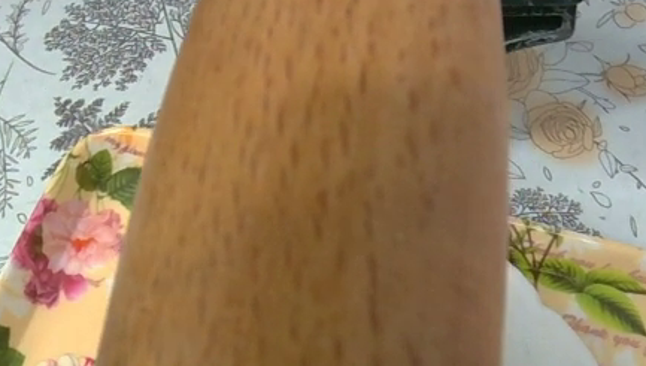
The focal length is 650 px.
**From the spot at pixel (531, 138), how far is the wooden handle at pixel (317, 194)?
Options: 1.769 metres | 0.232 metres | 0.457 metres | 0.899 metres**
0.232 metres

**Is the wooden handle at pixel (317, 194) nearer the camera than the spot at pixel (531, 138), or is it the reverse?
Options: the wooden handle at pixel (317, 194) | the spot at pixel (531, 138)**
the wooden handle at pixel (317, 194)

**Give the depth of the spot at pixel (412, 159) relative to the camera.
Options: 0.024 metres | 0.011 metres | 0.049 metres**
0.049 metres

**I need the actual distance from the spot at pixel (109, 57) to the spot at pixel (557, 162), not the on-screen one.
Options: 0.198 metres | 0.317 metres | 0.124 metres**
0.198 metres

